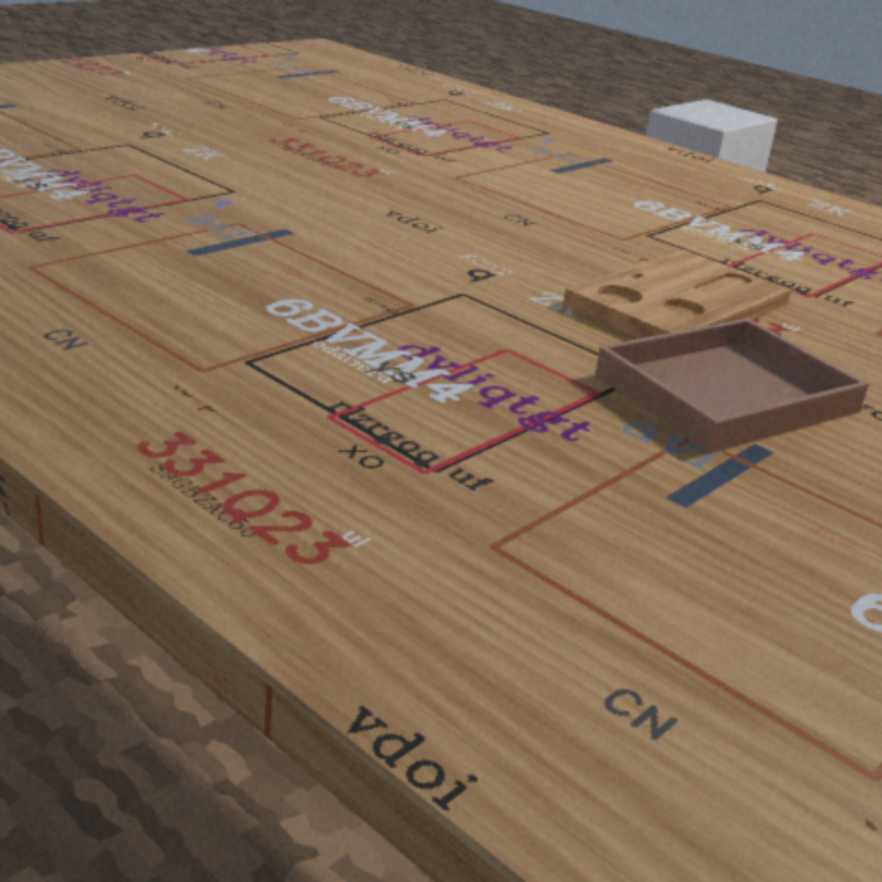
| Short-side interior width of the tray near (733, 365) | 8.8 cm |
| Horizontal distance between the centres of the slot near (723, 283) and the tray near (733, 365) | 14.7 cm |
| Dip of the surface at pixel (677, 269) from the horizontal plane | 0 degrees |
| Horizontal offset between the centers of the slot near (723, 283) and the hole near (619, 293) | 8.4 cm |
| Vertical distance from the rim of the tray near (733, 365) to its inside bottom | 1.5 cm |
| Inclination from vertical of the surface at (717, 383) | 90 degrees |
